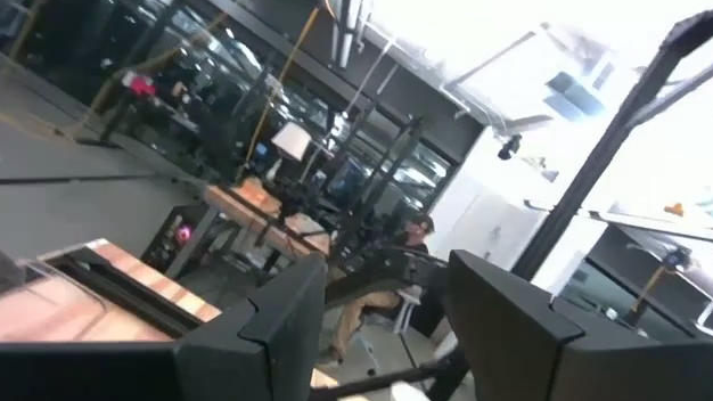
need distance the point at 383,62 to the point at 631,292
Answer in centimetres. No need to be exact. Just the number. 363
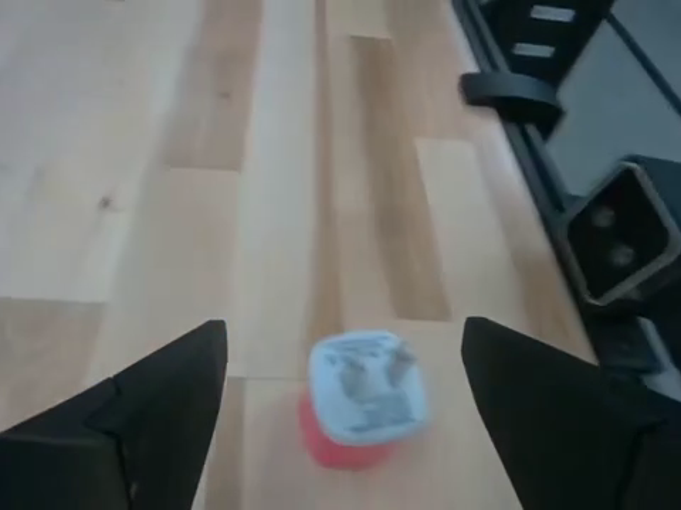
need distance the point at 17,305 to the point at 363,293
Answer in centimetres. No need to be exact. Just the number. 13
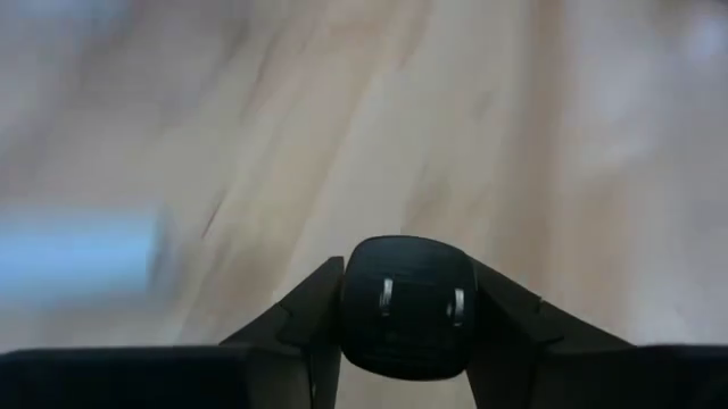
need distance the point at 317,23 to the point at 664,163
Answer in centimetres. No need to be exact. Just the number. 24
